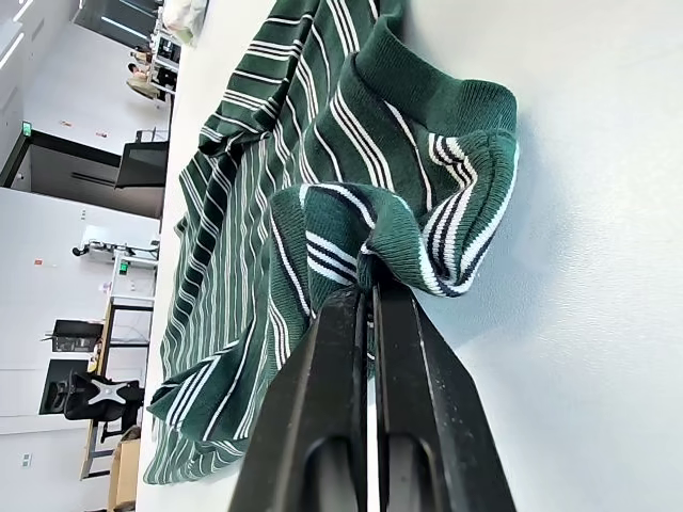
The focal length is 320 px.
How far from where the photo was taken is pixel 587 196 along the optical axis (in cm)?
9.1

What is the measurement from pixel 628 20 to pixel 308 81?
180 millimetres

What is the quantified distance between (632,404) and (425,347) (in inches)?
2.23

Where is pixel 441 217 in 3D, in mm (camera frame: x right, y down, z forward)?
(25, -17, 93)

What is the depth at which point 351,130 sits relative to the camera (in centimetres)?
15.2

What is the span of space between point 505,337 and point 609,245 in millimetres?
37

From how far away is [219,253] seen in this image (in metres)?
0.35

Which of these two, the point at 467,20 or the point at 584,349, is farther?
the point at 467,20

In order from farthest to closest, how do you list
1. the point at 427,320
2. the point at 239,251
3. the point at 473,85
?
the point at 239,251 > the point at 473,85 > the point at 427,320

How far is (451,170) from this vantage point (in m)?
0.11

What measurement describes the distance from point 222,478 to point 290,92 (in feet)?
0.98

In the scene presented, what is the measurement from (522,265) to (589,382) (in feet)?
0.12

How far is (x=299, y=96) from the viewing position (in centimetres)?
23.3

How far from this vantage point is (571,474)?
0.276 ft

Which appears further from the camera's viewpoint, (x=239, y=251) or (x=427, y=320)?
(x=239, y=251)

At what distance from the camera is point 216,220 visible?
36.3cm

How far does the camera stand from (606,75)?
0.301 ft

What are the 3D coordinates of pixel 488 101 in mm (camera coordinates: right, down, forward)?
(44, -57, 107)

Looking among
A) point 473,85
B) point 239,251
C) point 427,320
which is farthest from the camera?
point 239,251

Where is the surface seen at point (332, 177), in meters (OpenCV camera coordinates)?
(-0.011, -0.050, 0.165)

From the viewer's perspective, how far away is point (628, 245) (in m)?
0.08

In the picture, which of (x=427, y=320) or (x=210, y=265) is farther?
(x=210, y=265)

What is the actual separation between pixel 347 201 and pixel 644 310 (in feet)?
0.27
